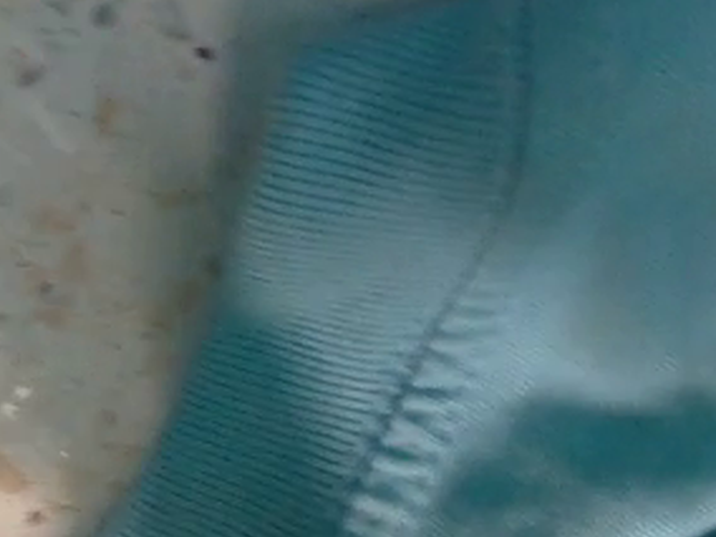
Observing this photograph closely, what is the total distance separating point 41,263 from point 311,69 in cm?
3.0

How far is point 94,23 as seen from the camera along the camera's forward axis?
8.4 centimetres

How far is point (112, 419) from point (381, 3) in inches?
1.87

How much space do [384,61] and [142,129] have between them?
22 millimetres

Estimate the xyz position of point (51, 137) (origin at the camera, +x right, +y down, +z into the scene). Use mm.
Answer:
(-25, -11, 88)

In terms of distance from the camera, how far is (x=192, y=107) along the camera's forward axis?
87 mm

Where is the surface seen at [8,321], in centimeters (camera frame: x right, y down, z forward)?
(-3.1, 0.5, 9.4)

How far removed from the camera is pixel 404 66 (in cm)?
8.2

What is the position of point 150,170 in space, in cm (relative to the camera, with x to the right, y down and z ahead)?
(-1.8, -0.8, 8.9)

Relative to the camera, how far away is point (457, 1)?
0.273 ft

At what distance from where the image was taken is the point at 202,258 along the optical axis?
0.093m

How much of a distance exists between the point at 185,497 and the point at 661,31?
6.1 cm

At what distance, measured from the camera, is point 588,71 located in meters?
0.079

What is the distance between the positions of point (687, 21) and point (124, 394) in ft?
0.205

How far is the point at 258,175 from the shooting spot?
85 mm

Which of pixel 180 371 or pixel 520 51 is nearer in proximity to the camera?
pixel 520 51

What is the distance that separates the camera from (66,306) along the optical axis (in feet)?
0.309

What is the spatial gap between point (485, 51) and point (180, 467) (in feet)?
0.158

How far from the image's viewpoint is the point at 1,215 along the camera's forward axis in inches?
3.54
